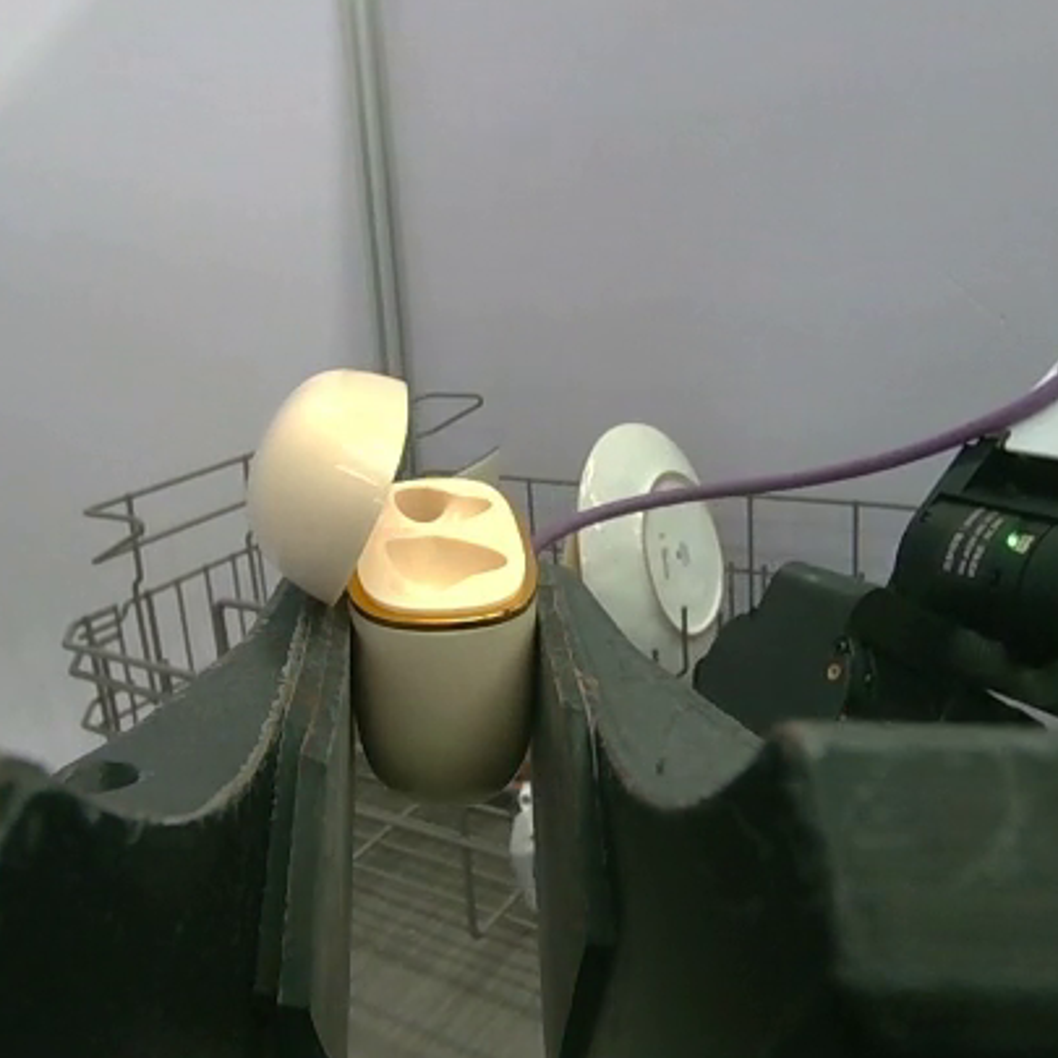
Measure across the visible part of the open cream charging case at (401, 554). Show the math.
Real span ≈ 5.3 cm
Edge pixels: (312, 379), (512, 773)
Span in the image = √((512 − 312)² + (773 − 379)²) = 442 px
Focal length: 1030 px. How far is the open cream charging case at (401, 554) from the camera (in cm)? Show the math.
Depth = focal length × real span ÷ span in the image = 1030 × 5.3 ÷ 442 = 12.4 cm
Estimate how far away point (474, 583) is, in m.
0.12
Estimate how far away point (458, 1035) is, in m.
0.52
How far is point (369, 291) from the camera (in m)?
1.08
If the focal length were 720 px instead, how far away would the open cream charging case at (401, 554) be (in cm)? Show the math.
Depth = focal length × real span ÷ span in the image = 720 × 5.3 ÷ 442 = 8.6 cm
